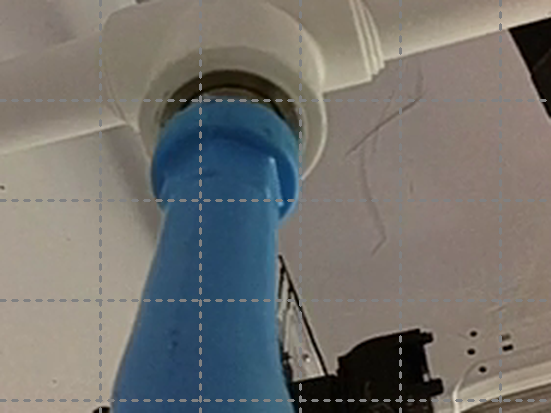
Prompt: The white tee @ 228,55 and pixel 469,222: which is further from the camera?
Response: pixel 469,222

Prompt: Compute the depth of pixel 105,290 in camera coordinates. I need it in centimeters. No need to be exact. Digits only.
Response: 39

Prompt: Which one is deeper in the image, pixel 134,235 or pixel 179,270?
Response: pixel 134,235

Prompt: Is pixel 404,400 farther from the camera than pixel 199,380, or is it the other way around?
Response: pixel 404,400

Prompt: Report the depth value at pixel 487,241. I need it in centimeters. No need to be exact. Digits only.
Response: 70

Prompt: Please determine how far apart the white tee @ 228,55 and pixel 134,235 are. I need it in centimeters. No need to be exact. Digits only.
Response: 34

